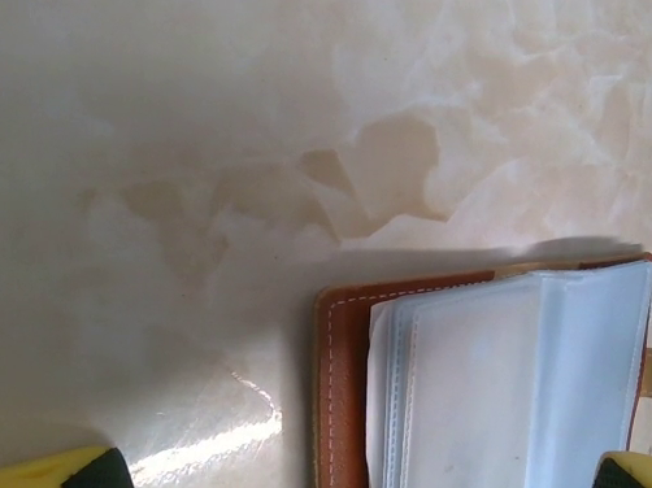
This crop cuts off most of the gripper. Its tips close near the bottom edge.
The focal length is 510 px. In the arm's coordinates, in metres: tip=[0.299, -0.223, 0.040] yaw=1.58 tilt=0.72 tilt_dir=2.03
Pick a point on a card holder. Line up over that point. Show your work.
Card holder: at (335, 400)
Spot straight below the gripper: (282, 424)
Gap right in the image ≈ 0.009 m
Gap up in the image ≈ 0.006 m
Image right, in the arm's axes = (cos(yaw), sin(yaw)) = (cos(1.58), sin(1.58)) = (-0.009, 1.000)
Image up, in the arm's axes = (-sin(yaw), cos(yaw)) = (-1.000, -0.009)
Move = gap right × image right + gap up × image up = 0.009 × (-0.009, 1.000) + 0.006 × (-1.000, -0.009) = (-0.006, 0.009) m
New position = tip + move = (0.299, -0.223) + (-0.006, 0.009) = (0.293, -0.214) m
Distance to move = √((-0.006)² + 0.009²) = 0.011 m
Already lined up (within 0.02 m)? 0.011 < 0.02, so yes
